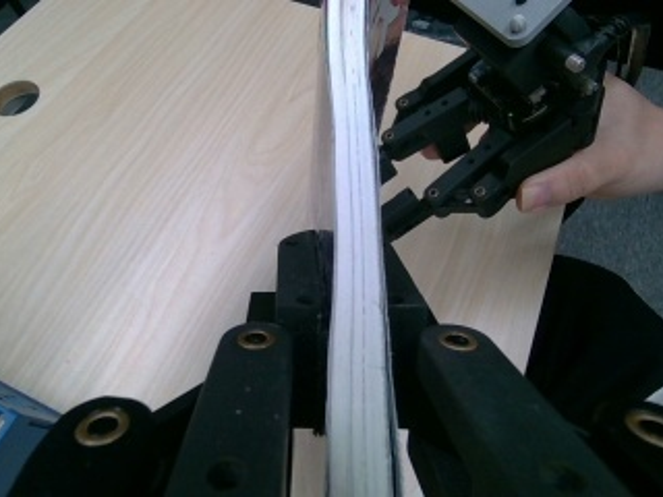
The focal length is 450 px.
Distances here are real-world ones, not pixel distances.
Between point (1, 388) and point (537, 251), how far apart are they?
39.2cm

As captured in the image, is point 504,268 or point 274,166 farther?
point 274,166

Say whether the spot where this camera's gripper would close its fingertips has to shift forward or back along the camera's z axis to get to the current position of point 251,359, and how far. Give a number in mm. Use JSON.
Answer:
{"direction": "back", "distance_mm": 46}

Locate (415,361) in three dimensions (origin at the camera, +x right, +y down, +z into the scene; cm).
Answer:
(1.5, 2.0, 8.0)

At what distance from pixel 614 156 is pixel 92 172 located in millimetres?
385

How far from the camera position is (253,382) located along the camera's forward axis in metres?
0.063

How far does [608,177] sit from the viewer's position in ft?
0.779

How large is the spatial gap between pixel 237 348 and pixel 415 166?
1.153 feet

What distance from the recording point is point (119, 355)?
31.0 cm

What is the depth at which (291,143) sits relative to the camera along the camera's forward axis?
1.332 ft

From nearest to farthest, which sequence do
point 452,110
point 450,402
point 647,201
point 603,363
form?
point 450,402 < point 452,110 < point 603,363 < point 647,201

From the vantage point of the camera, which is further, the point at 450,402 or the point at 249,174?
the point at 249,174

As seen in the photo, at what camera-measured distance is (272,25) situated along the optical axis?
48.2 cm

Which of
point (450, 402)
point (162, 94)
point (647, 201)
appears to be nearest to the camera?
point (450, 402)

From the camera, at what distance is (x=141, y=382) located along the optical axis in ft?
0.992

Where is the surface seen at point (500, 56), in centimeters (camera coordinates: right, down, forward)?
(7.2, -8.3, 19.9)

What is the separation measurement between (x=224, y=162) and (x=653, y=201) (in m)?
1.181

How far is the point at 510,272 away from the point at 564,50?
0.194 meters

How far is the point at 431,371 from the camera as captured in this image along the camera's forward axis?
7.0 cm

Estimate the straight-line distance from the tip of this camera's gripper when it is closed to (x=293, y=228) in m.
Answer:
0.254

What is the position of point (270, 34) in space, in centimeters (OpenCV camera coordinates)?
(-6.6, -22.9, 47.5)

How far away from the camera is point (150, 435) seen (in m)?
0.057

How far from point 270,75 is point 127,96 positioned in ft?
0.470

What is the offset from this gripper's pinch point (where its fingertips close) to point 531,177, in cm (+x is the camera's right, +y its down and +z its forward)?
(9.5, -4.2, 11.0)

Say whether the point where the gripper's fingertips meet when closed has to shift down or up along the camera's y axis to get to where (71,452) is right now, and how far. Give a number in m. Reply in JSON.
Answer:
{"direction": "down", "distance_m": 0.017}

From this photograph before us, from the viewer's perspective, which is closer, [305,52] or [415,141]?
[415,141]

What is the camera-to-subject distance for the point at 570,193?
0.229m
